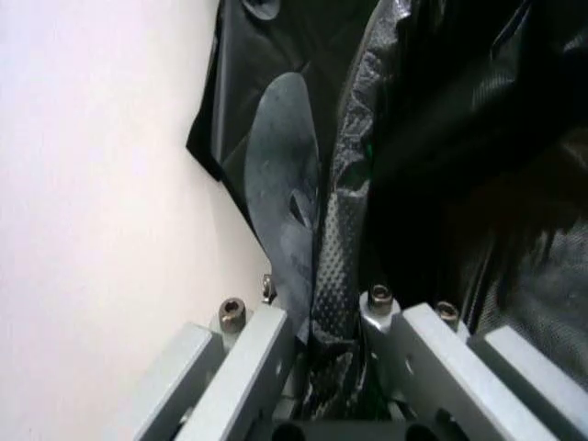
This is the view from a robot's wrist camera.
When you look at this photo, can you tell me which of the two, the point at (19,273) or the point at (215,300), is positioned farther away from the camera that took it?
The point at (215,300).
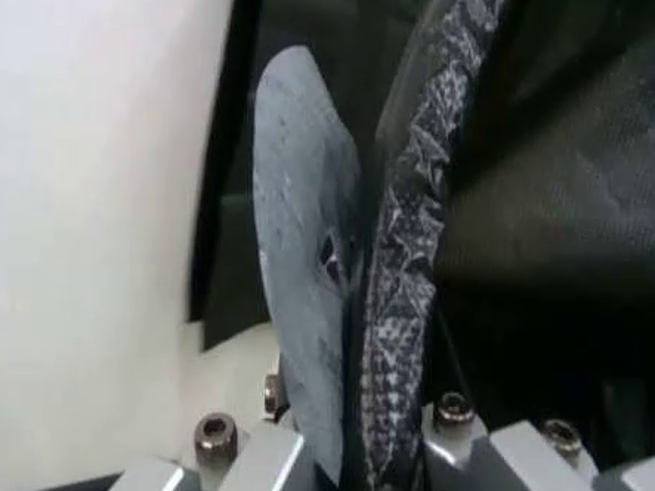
When you look at this photo, can you tell me which of the two, the point at (113,225) or the point at (30,39), is positioned farther away from the camera that took it?
The point at (113,225).
